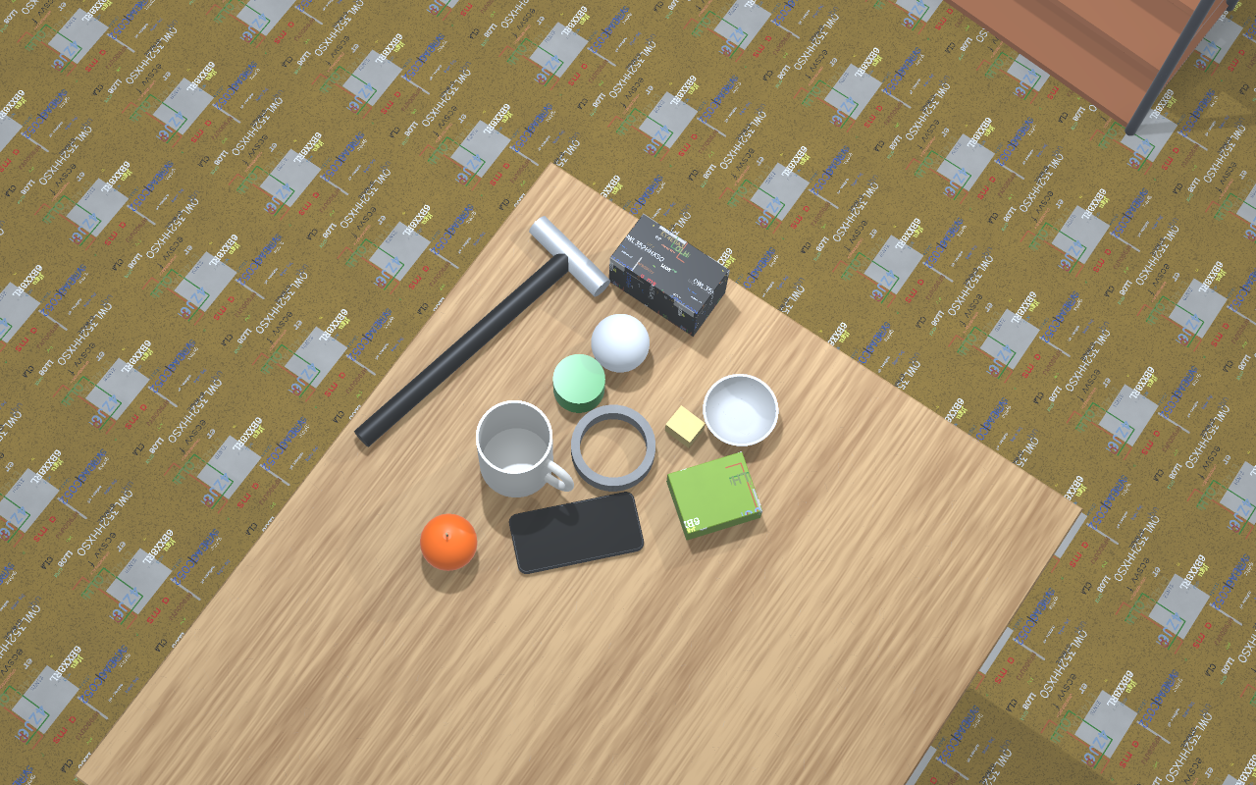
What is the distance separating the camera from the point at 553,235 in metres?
2.428

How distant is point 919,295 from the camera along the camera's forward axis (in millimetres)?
3209

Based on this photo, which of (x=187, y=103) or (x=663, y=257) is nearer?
(x=663, y=257)

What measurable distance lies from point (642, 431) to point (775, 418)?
0.498 feet

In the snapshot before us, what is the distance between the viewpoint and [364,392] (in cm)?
313.8

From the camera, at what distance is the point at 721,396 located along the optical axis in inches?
94.09

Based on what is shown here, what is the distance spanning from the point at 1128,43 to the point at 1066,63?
0.200m

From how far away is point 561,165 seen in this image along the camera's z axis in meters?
3.261

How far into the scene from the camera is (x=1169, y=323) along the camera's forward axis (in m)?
3.206

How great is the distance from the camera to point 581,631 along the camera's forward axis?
7.583 ft

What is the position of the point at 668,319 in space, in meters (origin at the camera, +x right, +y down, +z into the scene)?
(0.047, -0.085, 2.422)

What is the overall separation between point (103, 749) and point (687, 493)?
27.29 inches

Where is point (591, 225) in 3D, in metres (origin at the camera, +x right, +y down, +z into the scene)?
(-0.043, -0.197, 2.461)

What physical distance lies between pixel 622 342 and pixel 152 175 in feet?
3.889

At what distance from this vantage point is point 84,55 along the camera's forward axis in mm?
3298

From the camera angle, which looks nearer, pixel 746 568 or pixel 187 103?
pixel 746 568
